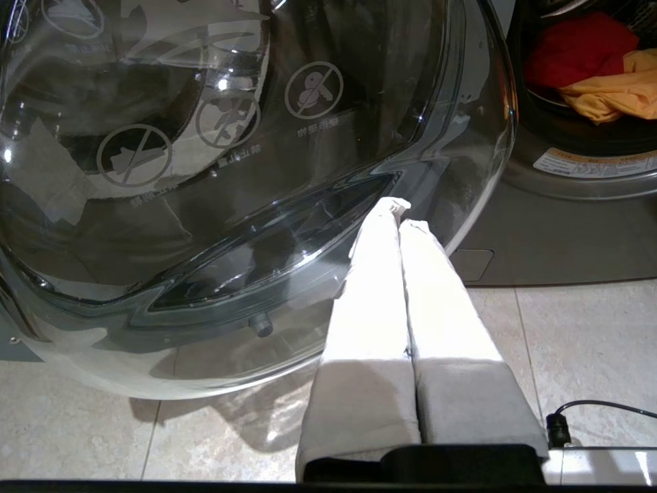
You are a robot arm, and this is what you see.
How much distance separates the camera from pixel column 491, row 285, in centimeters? ~89.7 cm
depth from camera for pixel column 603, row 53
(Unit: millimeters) ~654 mm
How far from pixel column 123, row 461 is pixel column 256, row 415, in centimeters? ~22.5 cm
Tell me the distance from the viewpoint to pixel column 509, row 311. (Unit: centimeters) ~87.5 cm
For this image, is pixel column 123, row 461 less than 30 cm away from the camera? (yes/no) no
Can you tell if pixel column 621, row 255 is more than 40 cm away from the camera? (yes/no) yes
